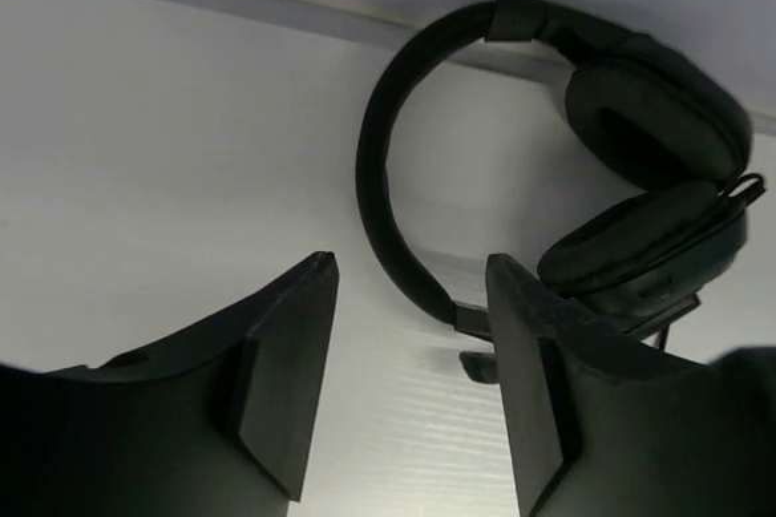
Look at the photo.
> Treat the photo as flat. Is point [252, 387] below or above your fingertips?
below
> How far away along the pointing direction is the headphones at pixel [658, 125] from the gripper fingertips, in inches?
3.3
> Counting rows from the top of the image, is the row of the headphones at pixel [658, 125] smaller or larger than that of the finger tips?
smaller
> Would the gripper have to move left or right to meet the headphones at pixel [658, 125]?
right
